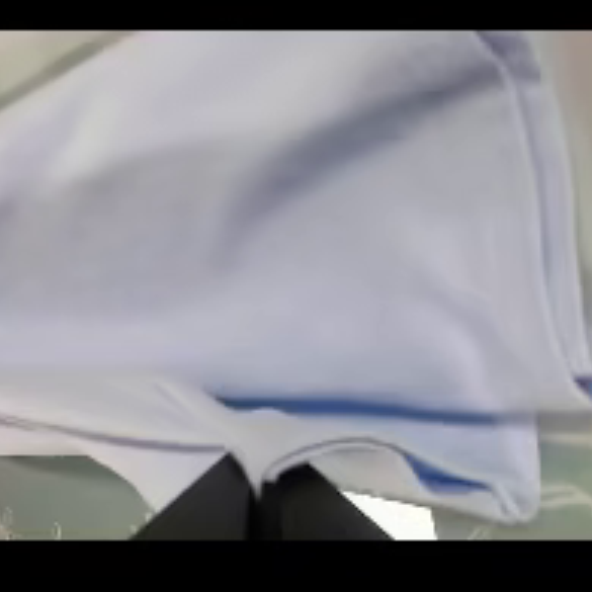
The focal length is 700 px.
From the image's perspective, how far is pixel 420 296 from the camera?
24.1 centimetres

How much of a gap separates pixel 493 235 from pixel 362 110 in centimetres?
5.8

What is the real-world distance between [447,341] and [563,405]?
1.60 inches

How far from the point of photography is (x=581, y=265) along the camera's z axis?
0.678ft

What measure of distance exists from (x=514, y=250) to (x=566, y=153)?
33mm

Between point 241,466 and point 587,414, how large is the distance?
0.373 ft

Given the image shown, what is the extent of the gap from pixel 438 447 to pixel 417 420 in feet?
0.040

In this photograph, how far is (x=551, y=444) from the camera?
22.9cm

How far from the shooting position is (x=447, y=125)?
0.221 meters

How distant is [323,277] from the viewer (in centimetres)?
25.9

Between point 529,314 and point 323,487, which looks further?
point 529,314

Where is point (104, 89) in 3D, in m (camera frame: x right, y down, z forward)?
(-0.080, -0.086, 0.290)

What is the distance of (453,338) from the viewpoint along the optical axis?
238 mm

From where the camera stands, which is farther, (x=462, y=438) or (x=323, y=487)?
(x=462, y=438)

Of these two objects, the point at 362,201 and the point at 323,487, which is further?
the point at 362,201

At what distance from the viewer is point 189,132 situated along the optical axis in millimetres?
269

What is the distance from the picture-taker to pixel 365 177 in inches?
9.47

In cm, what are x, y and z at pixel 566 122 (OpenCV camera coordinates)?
(7.4, -4.7, 19.8)

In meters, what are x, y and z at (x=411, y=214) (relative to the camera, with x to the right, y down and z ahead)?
(0.038, -0.027, 0.236)

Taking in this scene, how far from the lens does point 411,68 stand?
217mm

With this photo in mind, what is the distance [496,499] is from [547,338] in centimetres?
6.3
